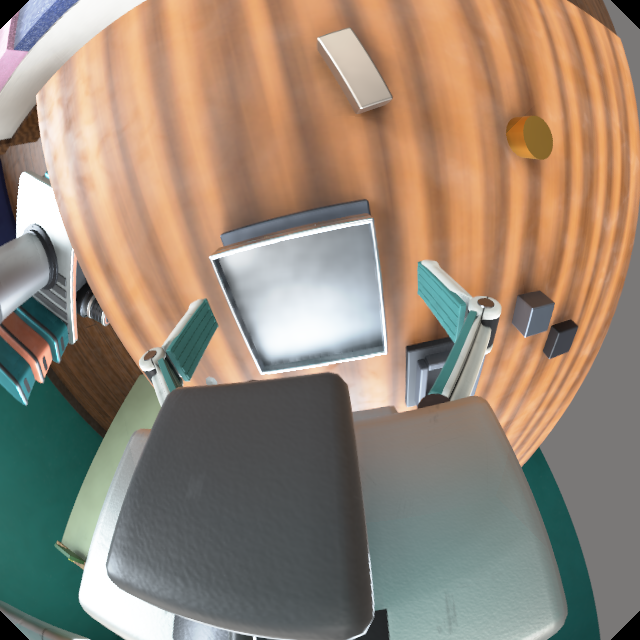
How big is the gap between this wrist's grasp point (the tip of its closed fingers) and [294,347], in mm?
45

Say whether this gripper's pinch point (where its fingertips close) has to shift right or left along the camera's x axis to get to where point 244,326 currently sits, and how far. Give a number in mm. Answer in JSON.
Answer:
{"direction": "left", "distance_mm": 47}

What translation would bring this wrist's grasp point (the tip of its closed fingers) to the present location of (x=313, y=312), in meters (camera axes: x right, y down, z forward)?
(0.001, 0.012, 0.005)

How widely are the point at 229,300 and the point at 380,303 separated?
9.8 cm

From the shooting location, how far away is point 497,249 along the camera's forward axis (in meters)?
0.187

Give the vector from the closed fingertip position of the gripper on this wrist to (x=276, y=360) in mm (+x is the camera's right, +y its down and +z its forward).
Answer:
(-28, 49, 28)

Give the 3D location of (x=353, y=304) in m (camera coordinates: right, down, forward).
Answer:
(0.022, -0.010, 0.173)

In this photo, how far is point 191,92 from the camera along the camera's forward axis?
119 millimetres

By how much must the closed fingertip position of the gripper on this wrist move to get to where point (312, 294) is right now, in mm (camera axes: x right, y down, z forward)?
(1, 1, -3)

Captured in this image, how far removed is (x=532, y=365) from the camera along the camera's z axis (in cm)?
27.0

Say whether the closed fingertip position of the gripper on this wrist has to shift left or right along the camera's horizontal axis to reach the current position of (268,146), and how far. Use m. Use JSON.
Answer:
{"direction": "left", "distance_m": 0.029}

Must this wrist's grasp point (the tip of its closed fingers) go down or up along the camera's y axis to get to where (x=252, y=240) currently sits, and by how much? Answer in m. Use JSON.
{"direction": "up", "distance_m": 0.031}

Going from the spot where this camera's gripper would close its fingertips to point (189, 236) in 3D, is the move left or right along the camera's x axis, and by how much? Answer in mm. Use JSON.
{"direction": "left", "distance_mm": 97}

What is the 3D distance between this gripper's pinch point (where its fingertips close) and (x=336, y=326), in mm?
30

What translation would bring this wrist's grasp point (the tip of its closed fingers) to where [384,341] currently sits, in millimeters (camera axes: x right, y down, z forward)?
(52, 33, 10)

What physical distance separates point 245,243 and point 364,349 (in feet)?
0.373

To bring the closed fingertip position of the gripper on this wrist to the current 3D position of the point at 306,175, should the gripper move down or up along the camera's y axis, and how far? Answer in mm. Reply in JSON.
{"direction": "up", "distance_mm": 82}

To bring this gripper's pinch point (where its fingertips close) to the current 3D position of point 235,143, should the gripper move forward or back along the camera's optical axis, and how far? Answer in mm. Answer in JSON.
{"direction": "back", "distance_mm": 27}

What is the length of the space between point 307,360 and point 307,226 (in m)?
0.100

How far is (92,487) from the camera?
27.56 inches
